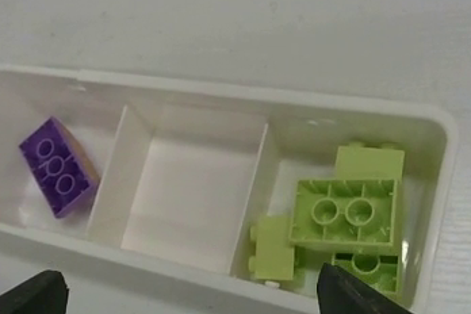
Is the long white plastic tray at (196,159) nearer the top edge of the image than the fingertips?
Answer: yes
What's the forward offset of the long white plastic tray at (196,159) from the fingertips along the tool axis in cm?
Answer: 15.3
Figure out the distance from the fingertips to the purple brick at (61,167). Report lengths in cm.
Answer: 22.3
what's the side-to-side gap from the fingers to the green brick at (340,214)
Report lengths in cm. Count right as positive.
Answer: +6.4
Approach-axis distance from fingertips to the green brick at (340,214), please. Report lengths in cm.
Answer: 7.2
